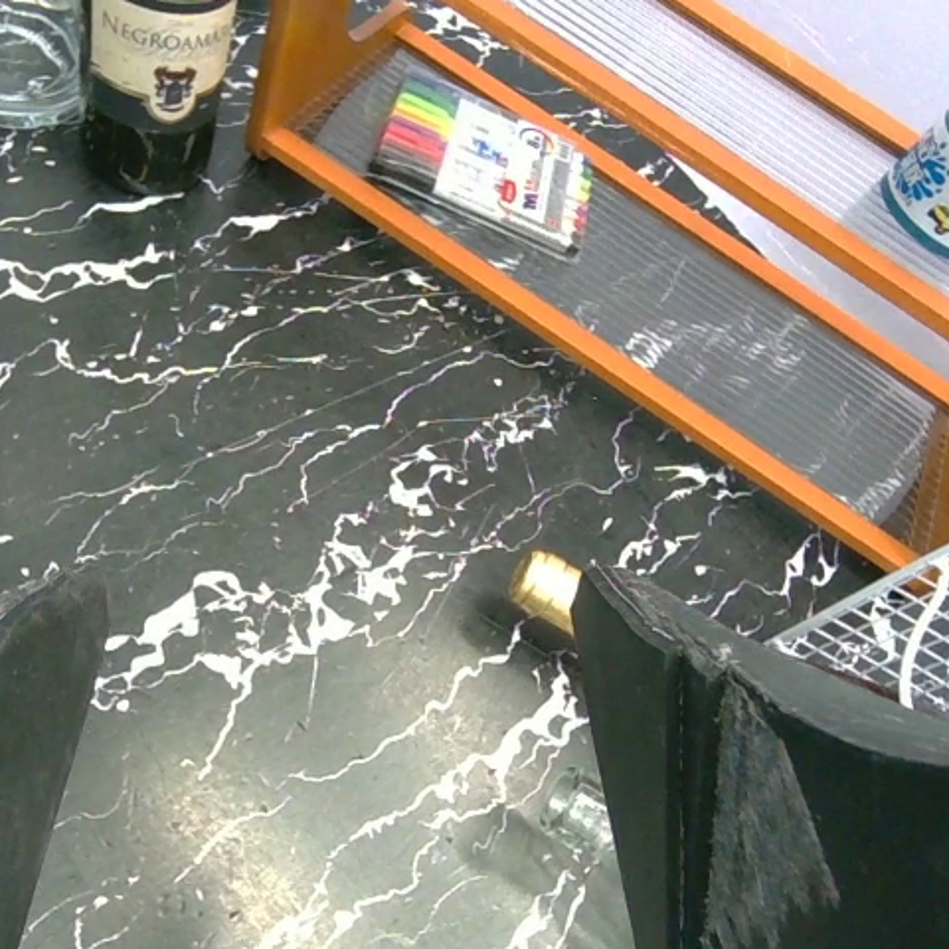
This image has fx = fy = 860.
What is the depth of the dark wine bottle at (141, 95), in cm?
43.3
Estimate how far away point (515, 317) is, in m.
0.503
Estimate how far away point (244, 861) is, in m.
0.336
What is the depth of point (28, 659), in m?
0.115
